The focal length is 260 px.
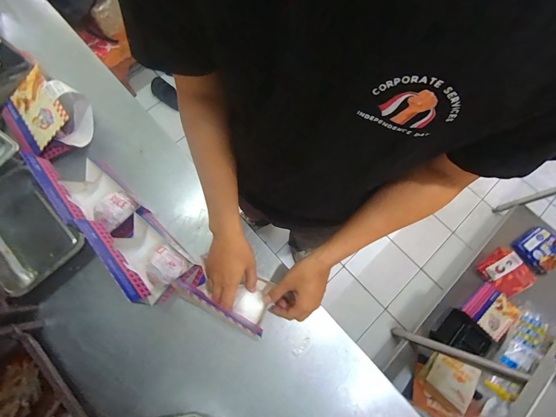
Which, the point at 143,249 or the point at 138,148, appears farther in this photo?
the point at 138,148

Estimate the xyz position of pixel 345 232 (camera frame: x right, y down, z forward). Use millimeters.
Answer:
(114, 40, 450)

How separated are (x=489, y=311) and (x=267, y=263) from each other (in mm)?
1151

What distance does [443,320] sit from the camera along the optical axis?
1.176m

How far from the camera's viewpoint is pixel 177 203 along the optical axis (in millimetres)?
624

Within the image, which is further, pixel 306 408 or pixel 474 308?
pixel 474 308

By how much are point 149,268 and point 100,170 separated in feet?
0.906

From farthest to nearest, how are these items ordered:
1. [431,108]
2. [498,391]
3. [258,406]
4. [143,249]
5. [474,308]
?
[474,308], [498,391], [143,249], [258,406], [431,108]

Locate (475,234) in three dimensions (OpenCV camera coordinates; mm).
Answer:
(1106, 145, 1473)

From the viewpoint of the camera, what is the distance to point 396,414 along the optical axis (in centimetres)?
52.1

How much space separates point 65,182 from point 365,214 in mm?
620

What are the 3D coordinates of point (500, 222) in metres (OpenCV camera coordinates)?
(1.186, 0.075, 1.407)

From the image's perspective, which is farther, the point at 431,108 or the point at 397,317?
the point at 397,317

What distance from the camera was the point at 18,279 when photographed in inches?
21.90

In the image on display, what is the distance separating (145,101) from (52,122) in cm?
121.3

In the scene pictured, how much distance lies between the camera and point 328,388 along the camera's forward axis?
0.537m

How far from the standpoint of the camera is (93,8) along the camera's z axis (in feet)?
4.375

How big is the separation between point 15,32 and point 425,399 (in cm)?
193.4

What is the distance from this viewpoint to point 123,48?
1.440 m

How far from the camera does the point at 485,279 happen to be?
4.050 feet

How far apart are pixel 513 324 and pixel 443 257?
16.23 inches

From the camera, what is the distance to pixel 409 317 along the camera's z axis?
1.245 meters

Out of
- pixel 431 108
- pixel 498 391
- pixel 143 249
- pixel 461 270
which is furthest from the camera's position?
pixel 461 270
